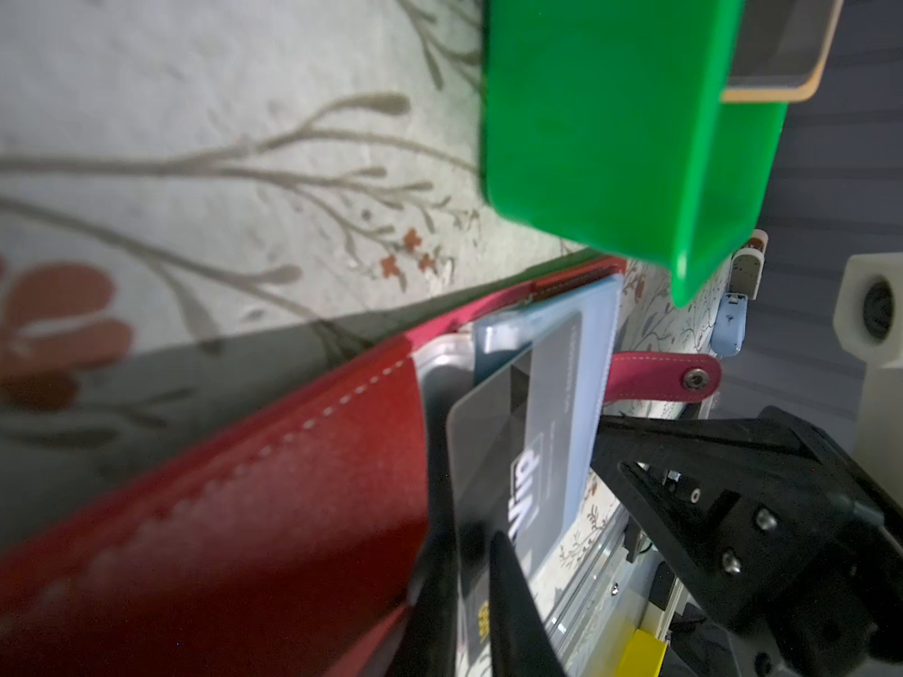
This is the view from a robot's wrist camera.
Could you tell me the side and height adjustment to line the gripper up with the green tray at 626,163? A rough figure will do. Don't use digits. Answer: Right by two centimetres; up by eight centimetres
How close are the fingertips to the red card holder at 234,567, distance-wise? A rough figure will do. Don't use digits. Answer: Six centimetres
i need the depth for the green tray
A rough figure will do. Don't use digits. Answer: Five centimetres
